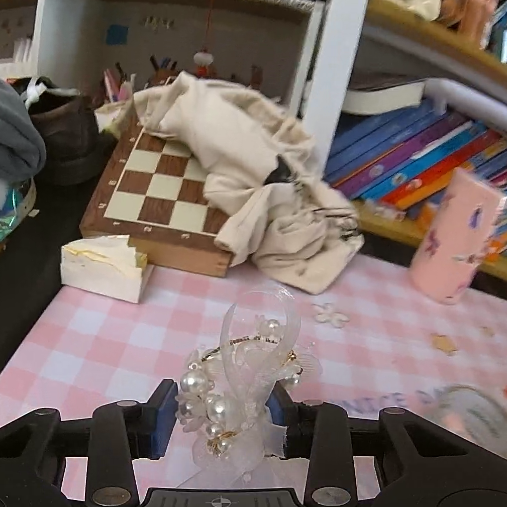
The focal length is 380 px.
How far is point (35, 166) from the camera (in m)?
0.308
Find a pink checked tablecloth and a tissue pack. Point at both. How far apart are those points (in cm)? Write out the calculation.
Pink checked tablecloth: pixel (121, 341), depth ~ 28.8 cm
Tissue pack: pixel (104, 266), depth ~ 31.2 cm
Gap in the image plane ~ 6.5 cm
Depth gap = 31.2 - 28.8 = 2.4 cm
Straight-line distance = sqrt(gap in the image plane**2 + depth gap**2) = sqrt(6.5**2 + 2.4**2) = 6.9 cm
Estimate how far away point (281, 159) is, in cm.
35.6
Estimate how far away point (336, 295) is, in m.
0.398
